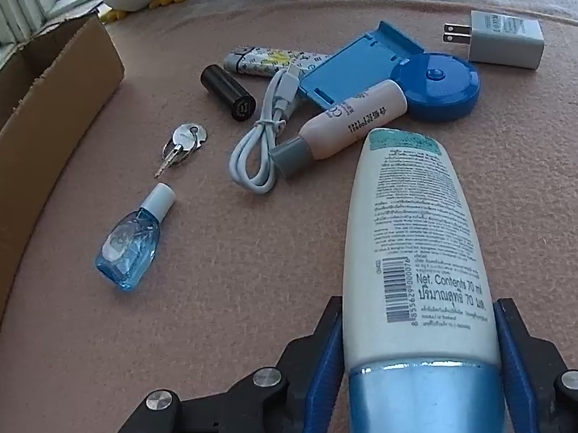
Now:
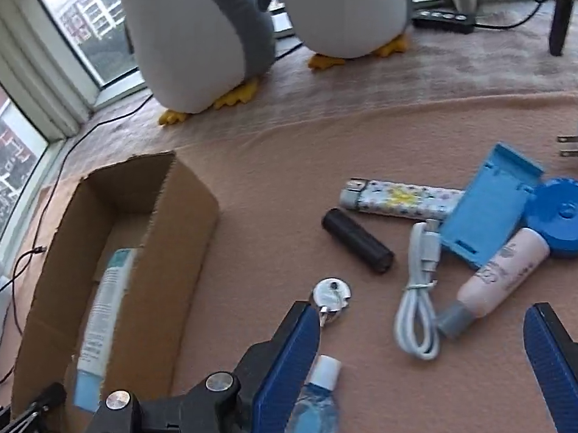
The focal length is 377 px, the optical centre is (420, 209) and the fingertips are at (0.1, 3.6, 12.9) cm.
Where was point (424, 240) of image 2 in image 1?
[281, 79]
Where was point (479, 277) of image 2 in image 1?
[324, 113]
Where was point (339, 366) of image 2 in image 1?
[173, 198]
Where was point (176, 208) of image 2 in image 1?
[79, 58]
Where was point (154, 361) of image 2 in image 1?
[20, 202]
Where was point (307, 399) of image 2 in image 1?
[132, 223]
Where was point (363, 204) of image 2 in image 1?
[243, 64]
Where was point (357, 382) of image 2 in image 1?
[186, 218]
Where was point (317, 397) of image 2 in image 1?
[141, 222]
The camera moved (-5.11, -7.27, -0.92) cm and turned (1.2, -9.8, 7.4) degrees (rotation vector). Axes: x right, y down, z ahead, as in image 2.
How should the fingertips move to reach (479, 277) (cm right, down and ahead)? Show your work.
In image 1: (324, 113)
Lens distortion: small
With the camera's turn undone = (324, 113) rotated by (-1.2, 9.8, -7.4) degrees = (380, 133)
Shift in y = 133 - 277 = -144 px
Pixels from centre = 133 - 209 = -76 px
Depth = (focal length · move down - pixels from centre · move ahead) / shift = (377 · (-7.27) - (-76) · (-0.92)) / (-144) = (-2740.79 - 69.92) / (-144) = -2810.71 / (-144) = 19.5 cm
Right of the camera = (x - centre x) · depth / focal length = (479 - 420) · 19.5 / 377 = 3.1 cm
Down from the camera = (y - centre y) · depth / focal length = (277 - 209) · 19.5 / 377 = 3.5 cm
Offset = (right, down, depth) - fingertips = (3.1, 3.5, 19.5) - (0.1, 3.6, 12.9) = (3.0, -0.1, 6.6) cm
Is that point where the fingertips would close? no
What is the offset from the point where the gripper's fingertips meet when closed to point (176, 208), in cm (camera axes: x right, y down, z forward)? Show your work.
In image 1: (79, 58)
Lens distortion: too large to triangulate
Depth ≈ 21.8 cm
Right of the camera ≈ -16.6 cm
Down from the camera ≈ -0.1 cm
Offset = (right, down, depth) - fingertips = (-16.6, -0.1, 21.8) - (0.1, 3.6, 12.9) = (-16.7, -3.7, 8.9) cm
Is that point where the fingertips would close? no
